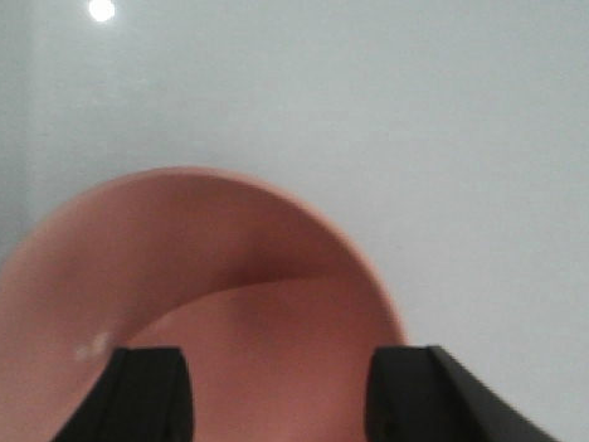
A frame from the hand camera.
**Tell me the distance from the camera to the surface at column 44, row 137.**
The camera is 26 cm from the surface at column 44, row 137.

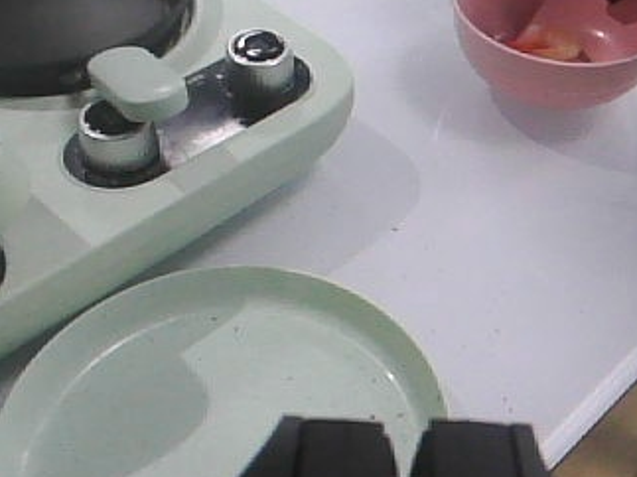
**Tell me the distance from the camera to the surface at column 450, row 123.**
The camera is 57 cm from the surface at column 450, row 123.

